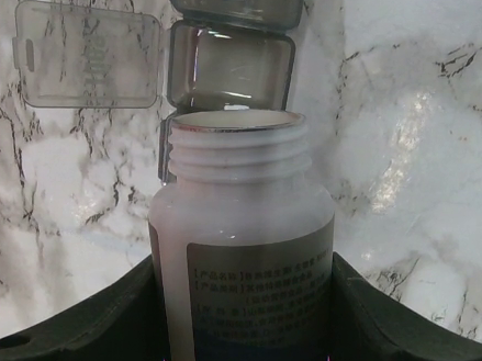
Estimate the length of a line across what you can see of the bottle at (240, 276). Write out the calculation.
Real size ≈ 4.4 cm
Edge pixels: (157, 276), (329, 276)
Size in pixels = 329 - 157 = 172 px
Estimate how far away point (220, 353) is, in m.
0.105
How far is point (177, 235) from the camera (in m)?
0.099
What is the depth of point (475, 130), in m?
0.156
